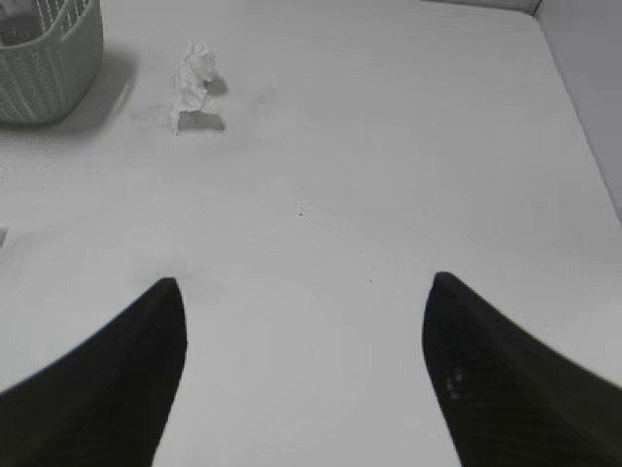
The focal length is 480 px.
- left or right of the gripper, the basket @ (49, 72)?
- The lateral correction needed for the basket @ (49, 72) is to the left.
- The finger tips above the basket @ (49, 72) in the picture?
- No.
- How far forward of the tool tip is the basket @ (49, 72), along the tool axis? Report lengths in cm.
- The fingertips would come level with the basket @ (49, 72) after a forward move of 30.9 cm.
